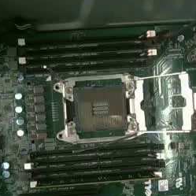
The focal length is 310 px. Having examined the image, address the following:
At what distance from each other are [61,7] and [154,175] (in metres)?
0.210

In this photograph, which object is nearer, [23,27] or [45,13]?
[45,13]

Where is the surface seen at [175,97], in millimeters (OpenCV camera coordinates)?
(82, 0, 343)

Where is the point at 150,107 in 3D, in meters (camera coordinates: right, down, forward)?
(0.057, 0.011, 0.358)

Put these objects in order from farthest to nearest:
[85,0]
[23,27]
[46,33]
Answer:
[46,33]
[23,27]
[85,0]

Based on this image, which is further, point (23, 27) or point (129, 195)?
point (129, 195)

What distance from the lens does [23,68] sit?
346 mm

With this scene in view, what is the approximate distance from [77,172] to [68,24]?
0.164 meters

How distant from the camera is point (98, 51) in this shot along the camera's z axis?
0.360 meters

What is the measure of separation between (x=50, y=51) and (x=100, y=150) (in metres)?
0.125

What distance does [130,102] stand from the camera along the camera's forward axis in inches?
14.10

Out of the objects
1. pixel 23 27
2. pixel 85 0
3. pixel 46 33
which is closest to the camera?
pixel 85 0

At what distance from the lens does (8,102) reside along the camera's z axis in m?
0.342

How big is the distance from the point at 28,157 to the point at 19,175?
0.024m

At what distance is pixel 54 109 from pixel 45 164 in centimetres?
6.2

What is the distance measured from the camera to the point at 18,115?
34.3 cm

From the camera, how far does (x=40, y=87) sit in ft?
1.130

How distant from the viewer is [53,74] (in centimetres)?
35.1

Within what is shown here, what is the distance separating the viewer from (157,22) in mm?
362

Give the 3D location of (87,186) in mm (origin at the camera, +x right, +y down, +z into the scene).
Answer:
(-12, 101, 349)

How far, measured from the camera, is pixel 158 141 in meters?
0.364

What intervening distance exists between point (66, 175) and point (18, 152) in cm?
6.0
